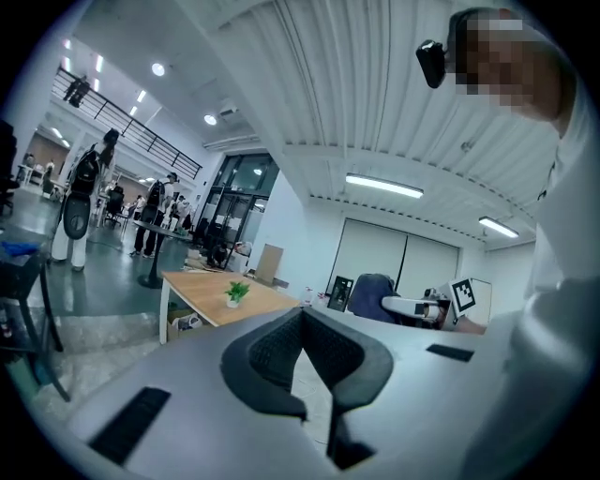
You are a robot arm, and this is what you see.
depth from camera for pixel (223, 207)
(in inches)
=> It's 219.0 inches away.
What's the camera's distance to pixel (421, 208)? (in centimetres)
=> The depth is 266.2 centimetres.
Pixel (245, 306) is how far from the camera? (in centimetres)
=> Around 102.8 centimetres.
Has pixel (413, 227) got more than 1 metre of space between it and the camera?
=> yes
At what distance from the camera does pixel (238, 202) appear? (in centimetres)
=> Close to 542.8 centimetres.
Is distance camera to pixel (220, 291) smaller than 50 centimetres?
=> no
